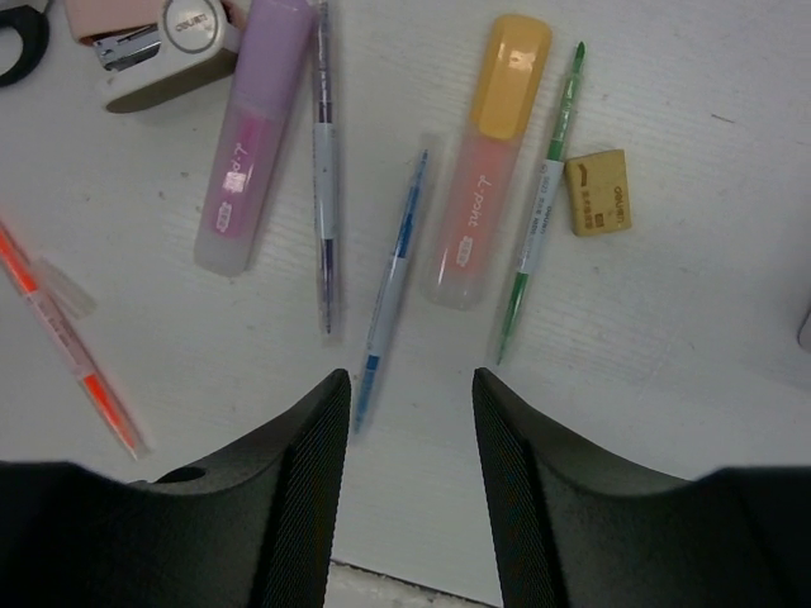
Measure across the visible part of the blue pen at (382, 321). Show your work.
Actual span ≈ 14.1 cm
Edges: (355, 433), (426, 150)
Span in pixels = √((426 − 355)² + (433 − 150)²) = 292 px
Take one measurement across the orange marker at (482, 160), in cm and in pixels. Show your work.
Actual span ≈ 2.3 cm
Edges: (459, 154), (513, 168)
Span in pixels = √((513 − 459)² + (168 − 154)²) = 56 px
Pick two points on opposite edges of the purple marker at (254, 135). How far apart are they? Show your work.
Actual span ≈ 2.4 cm
Edges: (222, 127), (281, 142)
Span in pixels = √((281 − 222)² + (142 − 127)²) = 61 px
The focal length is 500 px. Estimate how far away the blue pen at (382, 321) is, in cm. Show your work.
Distance from the camera = focal length × actual span ÷ span in pixels = 500 × 14.1 ÷ 292 = 24.1 cm
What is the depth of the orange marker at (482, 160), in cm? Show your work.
Distance from the camera = focal length × actual span ÷ span in pixels = 500 × 2.3 ÷ 56 = 20.5 cm
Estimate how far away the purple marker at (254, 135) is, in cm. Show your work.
Distance from the camera = focal length × actual span ÷ span in pixels = 500 × 2.4 ÷ 61 = 19.7 cm
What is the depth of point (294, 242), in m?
0.228
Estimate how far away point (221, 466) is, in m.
0.081
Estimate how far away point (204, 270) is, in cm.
23.6
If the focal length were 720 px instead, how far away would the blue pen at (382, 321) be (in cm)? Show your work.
Distance from the camera = focal length × actual span ÷ span in pixels = 720 × 14.1 ÷ 292 = 34.8 cm
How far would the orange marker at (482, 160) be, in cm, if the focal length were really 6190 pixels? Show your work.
Distance from the camera = focal length × actual span ÷ span in pixels = 6190 × 2.3 ÷ 56 = 254.2 cm
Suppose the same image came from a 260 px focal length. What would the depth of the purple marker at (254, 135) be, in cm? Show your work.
Distance from the camera = focal length × actual span ÷ span in pixels = 260 × 2.4 ÷ 61 = 10.2 cm
